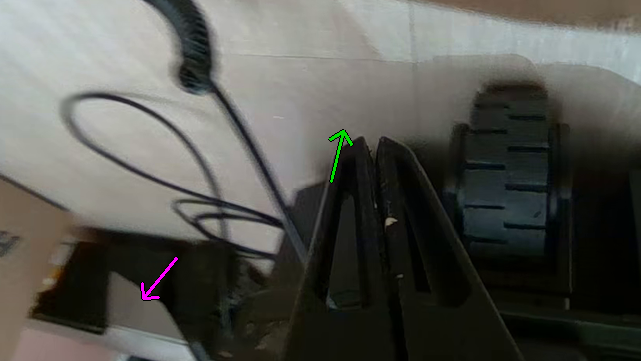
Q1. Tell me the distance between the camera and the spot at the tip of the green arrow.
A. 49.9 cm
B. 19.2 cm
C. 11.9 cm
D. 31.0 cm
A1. A

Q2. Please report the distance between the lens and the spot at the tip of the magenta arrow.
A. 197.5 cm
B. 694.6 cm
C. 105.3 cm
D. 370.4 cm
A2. C

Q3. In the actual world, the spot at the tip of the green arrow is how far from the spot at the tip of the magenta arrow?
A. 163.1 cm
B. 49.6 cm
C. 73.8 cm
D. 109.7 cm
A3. C

